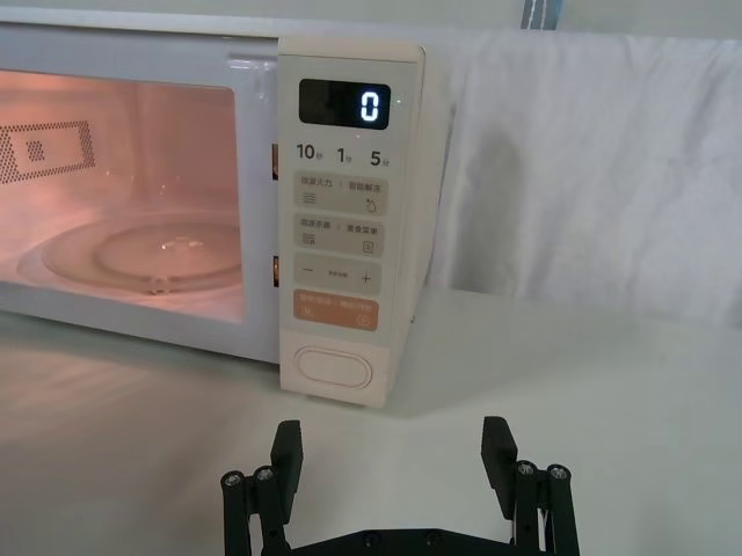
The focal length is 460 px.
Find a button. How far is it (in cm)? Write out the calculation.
Location: (334, 368)
Endpoints: (295, 360), (371, 374)
Apparent span = √((371 - 295)² + (374 - 360)²) = 77 px
Real span ≈ 5.6 cm
Depth = focal length × real span / apparent span = 460 × 5.6 / 77 = 33.5 cm
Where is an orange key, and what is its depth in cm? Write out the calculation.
Location: (336, 311)
Endpoints: (293, 303), (378, 316)
Apparent span = √((378 - 293)² + (316 - 303)²) = 86 px
Real span ≈ 5.9 cm
Depth = focal length × real span / apparent span = 460 × 5.9 / 86 = 31.6 cm
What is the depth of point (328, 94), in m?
0.253
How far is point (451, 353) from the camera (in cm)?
43.1
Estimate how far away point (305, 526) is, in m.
0.257
